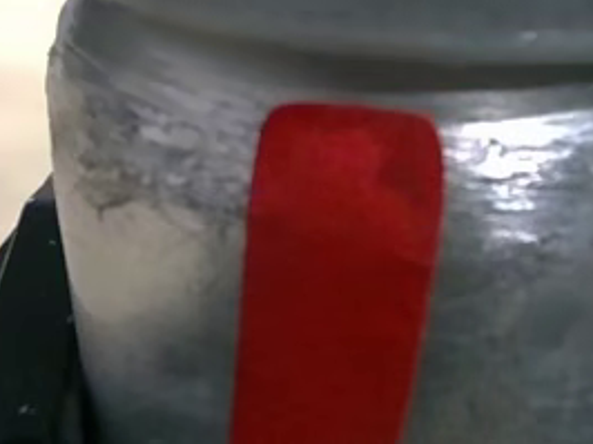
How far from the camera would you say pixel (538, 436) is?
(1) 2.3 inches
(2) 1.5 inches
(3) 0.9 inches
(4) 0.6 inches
(1)

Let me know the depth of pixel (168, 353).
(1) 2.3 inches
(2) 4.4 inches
(1)

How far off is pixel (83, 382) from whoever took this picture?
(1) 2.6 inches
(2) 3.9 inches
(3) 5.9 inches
(1)

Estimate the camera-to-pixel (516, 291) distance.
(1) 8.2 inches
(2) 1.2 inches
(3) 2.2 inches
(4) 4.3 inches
(3)

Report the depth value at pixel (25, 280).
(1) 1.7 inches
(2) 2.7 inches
(2)

